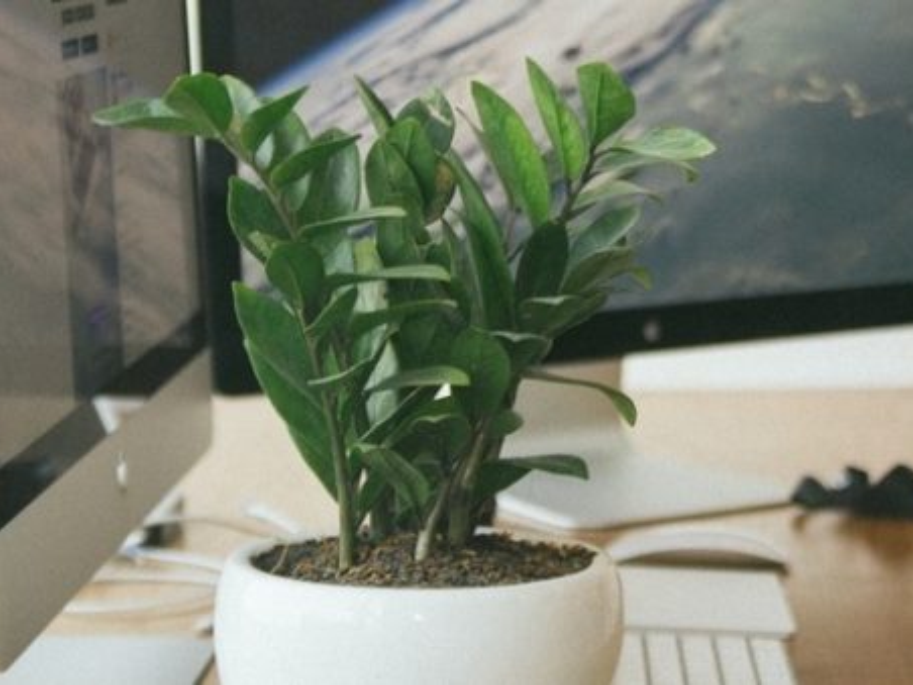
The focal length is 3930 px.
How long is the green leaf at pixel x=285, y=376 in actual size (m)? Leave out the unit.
0.09
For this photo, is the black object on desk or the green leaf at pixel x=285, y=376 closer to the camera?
green leaf
